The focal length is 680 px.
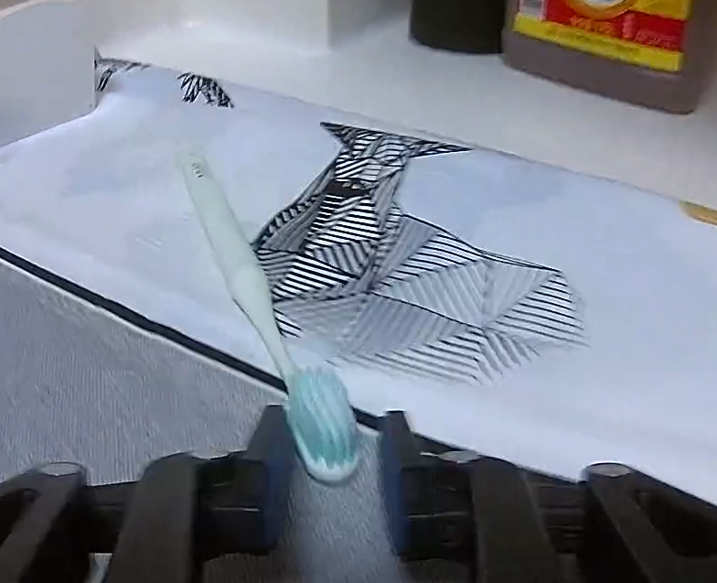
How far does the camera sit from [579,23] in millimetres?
387

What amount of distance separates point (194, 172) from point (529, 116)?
198 mm

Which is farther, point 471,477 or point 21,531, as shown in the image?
point 471,477

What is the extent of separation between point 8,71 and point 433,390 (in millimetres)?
277

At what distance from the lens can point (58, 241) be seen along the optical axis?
254 millimetres

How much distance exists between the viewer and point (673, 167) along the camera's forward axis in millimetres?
332

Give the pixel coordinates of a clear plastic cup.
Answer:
(5, 82)

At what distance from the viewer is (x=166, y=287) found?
0.23 meters

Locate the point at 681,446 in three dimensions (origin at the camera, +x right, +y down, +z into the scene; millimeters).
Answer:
(84, 41, 162)

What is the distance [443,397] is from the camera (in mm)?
184

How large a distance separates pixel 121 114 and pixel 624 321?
0.936 feet

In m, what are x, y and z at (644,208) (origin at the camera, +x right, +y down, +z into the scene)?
(0.109, -0.031, 0.246)

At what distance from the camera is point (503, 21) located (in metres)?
0.45

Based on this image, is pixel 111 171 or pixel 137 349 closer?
pixel 137 349

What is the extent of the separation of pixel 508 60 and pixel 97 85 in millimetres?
271

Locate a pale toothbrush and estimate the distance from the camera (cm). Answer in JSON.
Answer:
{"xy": [242, 284], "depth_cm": 22.8}

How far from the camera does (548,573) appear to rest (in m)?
0.07

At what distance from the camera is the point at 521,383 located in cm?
18.7

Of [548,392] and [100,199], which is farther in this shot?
[100,199]

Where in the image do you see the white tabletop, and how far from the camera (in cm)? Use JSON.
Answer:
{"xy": [433, 56], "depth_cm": 46.7}
